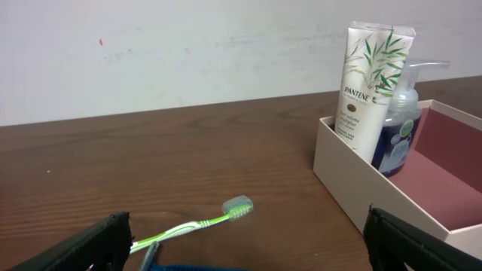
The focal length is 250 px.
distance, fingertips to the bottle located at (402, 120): 29.1 cm
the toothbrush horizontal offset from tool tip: Left by 0.6 cm
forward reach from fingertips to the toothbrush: 17.5 cm
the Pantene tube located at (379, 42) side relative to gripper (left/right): Right
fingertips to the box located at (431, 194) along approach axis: 19.0 cm
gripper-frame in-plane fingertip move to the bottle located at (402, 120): Right by 19.8 cm, then down by 4.2 cm
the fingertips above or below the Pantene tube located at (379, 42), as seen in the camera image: Below
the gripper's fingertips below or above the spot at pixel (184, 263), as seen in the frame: Above
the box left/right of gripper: Right
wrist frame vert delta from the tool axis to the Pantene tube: Up by 5.0 cm
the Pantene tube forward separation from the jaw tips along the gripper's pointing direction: 18.4 cm
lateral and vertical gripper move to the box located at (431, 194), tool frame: Right by 25.5 cm, then down by 14.3 cm
